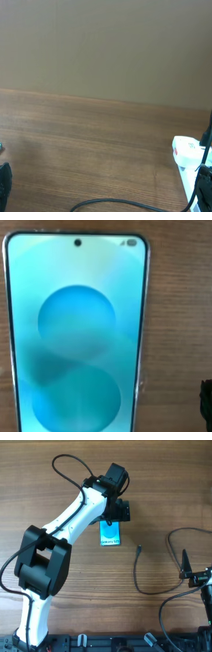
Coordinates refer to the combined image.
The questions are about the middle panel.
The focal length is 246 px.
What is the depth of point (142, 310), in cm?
13.1
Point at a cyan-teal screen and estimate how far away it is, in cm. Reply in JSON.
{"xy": [75, 336], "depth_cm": 13.0}
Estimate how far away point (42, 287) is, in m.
0.122
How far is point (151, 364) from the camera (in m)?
0.150
